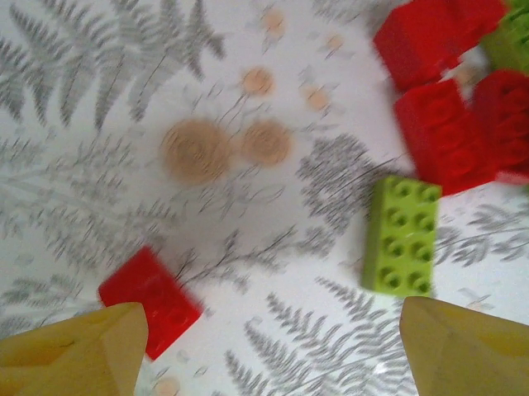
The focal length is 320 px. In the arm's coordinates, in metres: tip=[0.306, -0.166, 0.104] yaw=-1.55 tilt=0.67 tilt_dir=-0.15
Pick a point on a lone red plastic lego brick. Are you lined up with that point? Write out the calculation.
Lone red plastic lego brick: pixel (150, 301)
Where the gripper would land if lowered vertically: (252, 292)
Offset right in the picture ≈ -0.050 m
Offset up in the picture ≈ -0.001 m
Picture right, in the arm's axes = (cos(yaw), sin(yaw)) = (cos(-1.55), sin(-1.55)) = (0.021, -1.000)
Picture up, in the arm's axes = (-sin(yaw), cos(yaw)) = (1.000, 0.021)
Move = offset right * picture right + offset up * picture up = -0.050 * (0.021, -1.000) + (-0.001) * (1.000, 0.021) = (-0.002, 0.050) m
Goal = tip + move = (0.306, -0.166) + (-0.002, 0.050) = (0.304, -0.116) m
Length of the move = sqrt((-0.002)^2 + 0.050^2) = 0.050 m
Lined up (within 0.02 m)? 0.050 >= 0.02, so no
